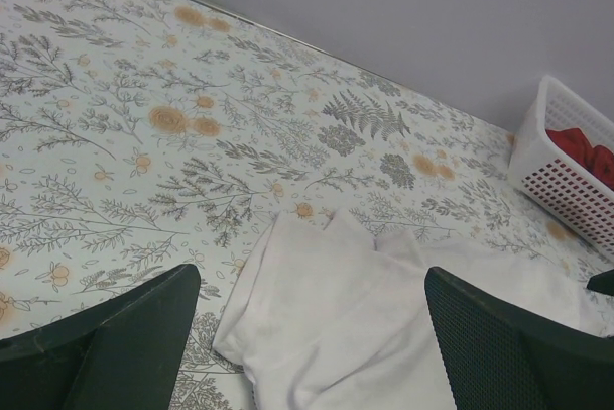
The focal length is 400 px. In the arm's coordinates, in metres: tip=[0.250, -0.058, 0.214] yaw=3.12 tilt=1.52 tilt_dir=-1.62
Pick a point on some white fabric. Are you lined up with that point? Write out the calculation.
White fabric: at (326, 324)
Spot straight below the gripper: (194, 393)
Error right in the picture ≈ 0.109 m
Error up in the picture ≈ 0.072 m
Picture right, in the arm's axes = (cos(yaw), sin(yaw)) = (cos(3.12), sin(3.12)) = (-1.000, 0.022)
Picture up, in the arm's axes = (-sin(yaw), cos(yaw)) = (-0.022, -1.000)
Move = error right × picture right + error up × picture up = 0.109 × (-1.000, 0.022) + 0.072 × (-0.022, -1.000) = (-0.111, -0.070) m
Goal = tip + move = (0.250, -0.058) + (-0.111, -0.070) = (0.139, -0.128) m
Distance to move = √((-0.111)² + (-0.070)²) = 0.131 m
Lined up (within 0.02 m)? 0.131 ≥ 0.02, so no
